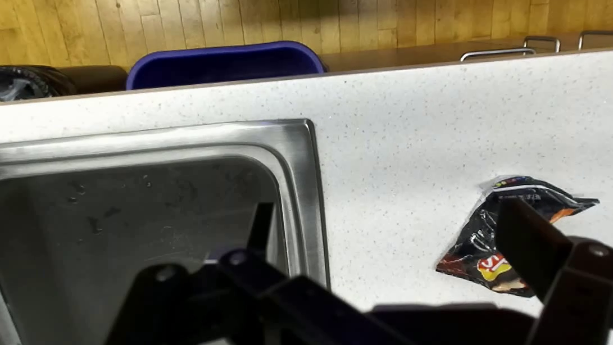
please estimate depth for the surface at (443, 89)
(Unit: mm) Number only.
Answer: 444
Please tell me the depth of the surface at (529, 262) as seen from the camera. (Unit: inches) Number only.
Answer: 5.4
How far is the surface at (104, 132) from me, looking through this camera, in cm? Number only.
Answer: 44.9
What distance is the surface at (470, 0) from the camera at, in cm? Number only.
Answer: 129.0
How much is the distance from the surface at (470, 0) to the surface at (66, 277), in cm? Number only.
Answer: 130.8
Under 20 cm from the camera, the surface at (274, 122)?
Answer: No
